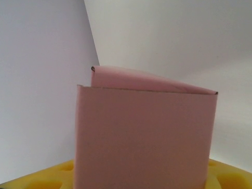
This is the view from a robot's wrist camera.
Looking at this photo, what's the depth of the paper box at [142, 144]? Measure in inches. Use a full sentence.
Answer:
Measured from the camera, the paper box at [142, 144] is 2.4 in away.
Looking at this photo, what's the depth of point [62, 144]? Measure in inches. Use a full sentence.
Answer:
Measured from the camera, point [62, 144] is 30.0 in away.
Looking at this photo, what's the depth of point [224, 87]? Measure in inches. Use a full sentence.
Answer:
Measured from the camera, point [224, 87] is 7.9 in away.
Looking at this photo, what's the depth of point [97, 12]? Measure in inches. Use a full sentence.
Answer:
Measured from the camera, point [97, 12] is 22.5 in away.
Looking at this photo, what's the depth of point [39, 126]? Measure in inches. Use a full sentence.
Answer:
Measured from the camera, point [39, 126] is 28.8 in away.
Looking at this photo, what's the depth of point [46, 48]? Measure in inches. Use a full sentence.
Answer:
Measured from the camera, point [46, 48] is 28.3 in away.
